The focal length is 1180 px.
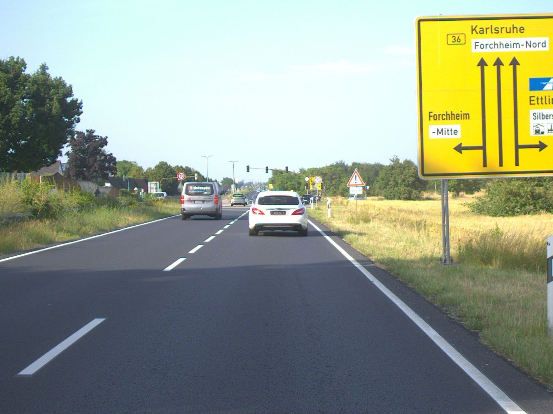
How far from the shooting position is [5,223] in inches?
1288

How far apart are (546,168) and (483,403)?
1597 cm

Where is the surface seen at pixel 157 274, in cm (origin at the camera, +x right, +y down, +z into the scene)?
(-202, 114, 2009)

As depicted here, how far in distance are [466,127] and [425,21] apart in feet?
7.45

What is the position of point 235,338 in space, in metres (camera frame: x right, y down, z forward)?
(-0.41, 1.30, 11.84)

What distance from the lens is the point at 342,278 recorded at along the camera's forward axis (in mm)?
19580

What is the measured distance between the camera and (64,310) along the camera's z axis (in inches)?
570

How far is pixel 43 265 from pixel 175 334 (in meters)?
11.1

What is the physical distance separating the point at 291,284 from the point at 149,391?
9.45 m

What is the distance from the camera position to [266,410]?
803 cm

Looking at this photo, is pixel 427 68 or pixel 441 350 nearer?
pixel 441 350

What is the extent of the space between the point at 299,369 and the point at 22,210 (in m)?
29.1

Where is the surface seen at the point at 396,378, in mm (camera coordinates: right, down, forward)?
(953, 1359, 9411)

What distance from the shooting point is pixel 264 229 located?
36.8m

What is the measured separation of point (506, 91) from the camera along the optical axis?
23.7 m

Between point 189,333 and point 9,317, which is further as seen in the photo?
point 9,317

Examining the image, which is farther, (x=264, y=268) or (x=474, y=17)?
(x=474, y=17)

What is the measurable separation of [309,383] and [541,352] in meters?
2.30

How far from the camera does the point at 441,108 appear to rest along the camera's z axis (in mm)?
23711

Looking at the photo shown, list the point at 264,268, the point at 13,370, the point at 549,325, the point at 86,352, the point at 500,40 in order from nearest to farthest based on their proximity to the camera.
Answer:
the point at 13,370 → the point at 86,352 → the point at 549,325 → the point at 264,268 → the point at 500,40

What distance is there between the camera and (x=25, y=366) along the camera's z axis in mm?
9953

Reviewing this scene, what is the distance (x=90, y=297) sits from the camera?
53.3 feet

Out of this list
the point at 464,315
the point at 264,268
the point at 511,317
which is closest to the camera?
the point at 511,317
